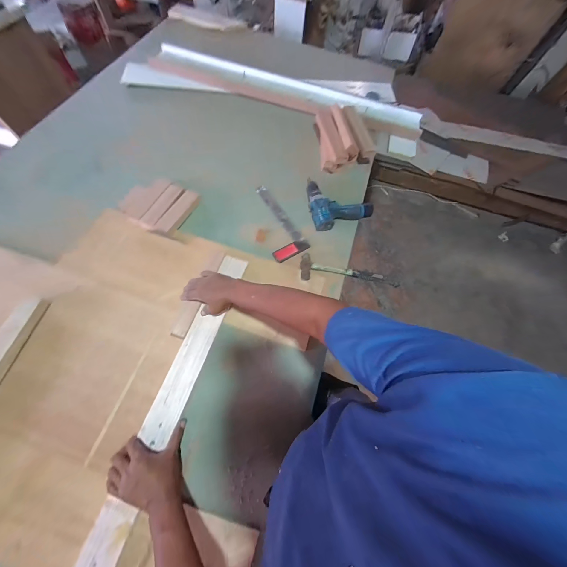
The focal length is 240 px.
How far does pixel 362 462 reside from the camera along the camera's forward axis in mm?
249

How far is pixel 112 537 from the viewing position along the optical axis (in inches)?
18.25

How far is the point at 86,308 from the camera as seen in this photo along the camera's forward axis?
641 millimetres

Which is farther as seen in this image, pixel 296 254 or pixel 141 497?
pixel 296 254

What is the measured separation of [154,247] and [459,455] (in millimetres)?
791

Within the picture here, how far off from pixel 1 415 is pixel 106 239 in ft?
1.56

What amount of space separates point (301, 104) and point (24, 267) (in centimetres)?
116.6

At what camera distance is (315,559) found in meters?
0.24

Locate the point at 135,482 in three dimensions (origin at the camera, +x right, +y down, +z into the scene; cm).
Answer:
(-27.2, 36.6, 44.1)

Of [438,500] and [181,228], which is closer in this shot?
[438,500]

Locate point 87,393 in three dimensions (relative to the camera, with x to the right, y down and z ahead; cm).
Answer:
(-45.8, 25.8, 56.0)

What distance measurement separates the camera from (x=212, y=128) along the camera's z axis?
3.918 feet

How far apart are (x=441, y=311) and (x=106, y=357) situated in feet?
5.83

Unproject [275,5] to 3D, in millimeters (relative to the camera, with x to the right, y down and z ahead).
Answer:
(-48, -1753, 1507)

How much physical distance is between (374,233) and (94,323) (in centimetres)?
176.4

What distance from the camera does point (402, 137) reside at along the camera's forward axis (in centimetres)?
105.1

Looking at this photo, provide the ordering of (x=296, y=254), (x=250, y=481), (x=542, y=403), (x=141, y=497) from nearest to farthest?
(x=542, y=403)
(x=141, y=497)
(x=250, y=481)
(x=296, y=254)

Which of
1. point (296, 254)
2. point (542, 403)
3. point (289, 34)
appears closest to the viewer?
point (542, 403)

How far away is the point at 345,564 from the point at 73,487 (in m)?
0.60

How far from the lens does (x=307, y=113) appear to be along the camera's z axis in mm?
1057

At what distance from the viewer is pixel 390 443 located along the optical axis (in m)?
0.22

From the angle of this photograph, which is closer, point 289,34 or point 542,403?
point 542,403

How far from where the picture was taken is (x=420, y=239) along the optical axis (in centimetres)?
196.5
